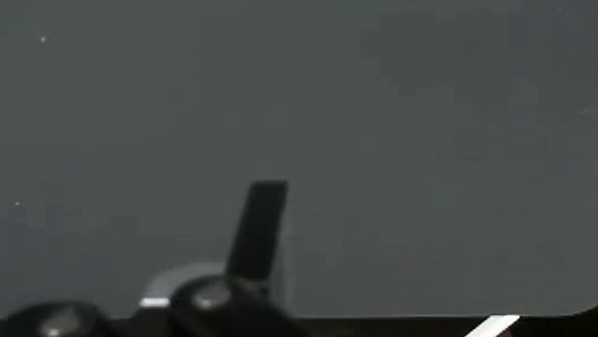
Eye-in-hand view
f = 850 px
How far away does the spot at (549, 201) sit from the point where this was shot? (Unit: centimeters)

62.6cm

Depth check: which is nearer the camera, the spot at (477, 249) or the spot at (259, 314)?

the spot at (259, 314)

Say the depth of the spot at (300, 157). (Unit: centimeters)

55.5cm

How far off is the spot at (454, 152) from whoever took this picture? (Unit: centimeters)

58.2cm

So which is further, the spot at (575, 227) or the spot at (181, 335)?

the spot at (575, 227)

How far is the spot at (549, 201) away from the spot at (300, 157)? (Unit: centimeters)

20.2cm

